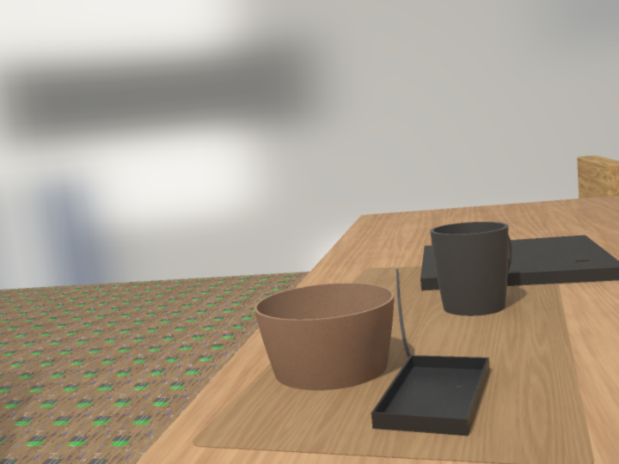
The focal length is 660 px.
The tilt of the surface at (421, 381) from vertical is 90°.
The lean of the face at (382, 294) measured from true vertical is 6°.
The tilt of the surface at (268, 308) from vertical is 8°.
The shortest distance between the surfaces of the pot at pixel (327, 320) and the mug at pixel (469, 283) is 10.8 cm.
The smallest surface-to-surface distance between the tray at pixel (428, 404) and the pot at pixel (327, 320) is 1.6 cm.
